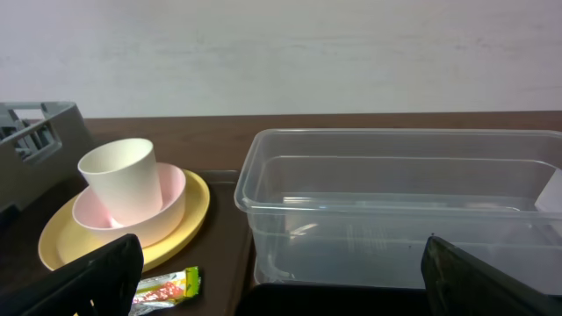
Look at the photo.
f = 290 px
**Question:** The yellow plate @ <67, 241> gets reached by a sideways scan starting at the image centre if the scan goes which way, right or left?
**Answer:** Left.

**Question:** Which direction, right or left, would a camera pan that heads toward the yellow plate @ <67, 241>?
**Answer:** Left.

